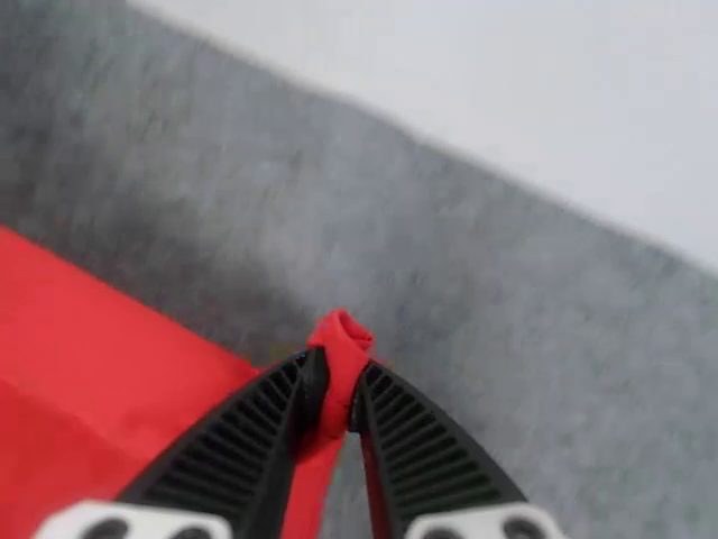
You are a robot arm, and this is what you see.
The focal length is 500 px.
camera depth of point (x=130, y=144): 218 millimetres
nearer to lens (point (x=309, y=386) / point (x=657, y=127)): Point (x=309, y=386)
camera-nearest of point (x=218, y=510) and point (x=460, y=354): Point (x=218, y=510)
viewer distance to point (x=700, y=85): 227 millimetres
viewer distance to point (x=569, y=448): 251 millimetres
